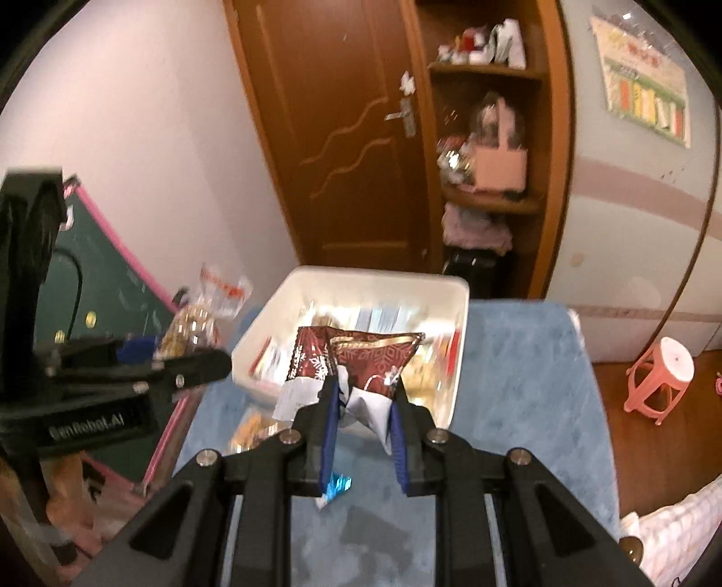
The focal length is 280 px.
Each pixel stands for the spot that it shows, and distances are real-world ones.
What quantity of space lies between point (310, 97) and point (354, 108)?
9.28 inches

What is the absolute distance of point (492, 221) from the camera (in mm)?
1031

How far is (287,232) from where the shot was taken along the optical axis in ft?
5.349

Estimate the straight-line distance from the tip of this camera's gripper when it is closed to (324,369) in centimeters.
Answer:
2.1

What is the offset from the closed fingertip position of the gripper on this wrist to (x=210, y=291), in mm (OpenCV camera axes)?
(-104, -50, 39)

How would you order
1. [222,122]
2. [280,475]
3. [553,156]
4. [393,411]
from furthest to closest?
[222,122], [553,156], [393,411], [280,475]

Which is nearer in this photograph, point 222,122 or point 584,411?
point 584,411

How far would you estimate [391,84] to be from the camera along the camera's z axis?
3.056 ft

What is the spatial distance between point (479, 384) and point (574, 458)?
18.8cm

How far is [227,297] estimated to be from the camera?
15.7cm

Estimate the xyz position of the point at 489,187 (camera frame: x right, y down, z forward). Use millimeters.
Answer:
(413, -398, 757)

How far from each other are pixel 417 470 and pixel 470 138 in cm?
104.9

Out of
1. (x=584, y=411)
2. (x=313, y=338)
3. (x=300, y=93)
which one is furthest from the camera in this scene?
(x=300, y=93)

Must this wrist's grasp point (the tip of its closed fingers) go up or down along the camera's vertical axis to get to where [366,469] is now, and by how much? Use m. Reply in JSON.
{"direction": "down", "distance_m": 0.166}

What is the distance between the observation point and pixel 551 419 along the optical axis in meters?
0.296

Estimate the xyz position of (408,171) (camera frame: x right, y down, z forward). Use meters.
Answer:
(0.232, -0.693, 1.238)

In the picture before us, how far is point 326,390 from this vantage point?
10.6 centimetres

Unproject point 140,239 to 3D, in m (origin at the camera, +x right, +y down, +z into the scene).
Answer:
(-0.759, -0.245, 0.696)

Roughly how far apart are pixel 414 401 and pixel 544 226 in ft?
2.103

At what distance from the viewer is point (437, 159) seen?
1136mm

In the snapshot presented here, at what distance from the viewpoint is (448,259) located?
113.9 cm

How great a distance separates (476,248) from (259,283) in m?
1.089

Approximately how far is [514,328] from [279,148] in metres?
1.442

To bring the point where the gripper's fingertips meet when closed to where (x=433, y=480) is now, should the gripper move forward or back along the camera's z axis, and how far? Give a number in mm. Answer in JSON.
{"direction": "back", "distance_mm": 65}

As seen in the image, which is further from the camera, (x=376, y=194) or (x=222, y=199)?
(x=376, y=194)

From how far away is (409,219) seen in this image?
56.39 inches

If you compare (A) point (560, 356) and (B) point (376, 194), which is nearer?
(A) point (560, 356)
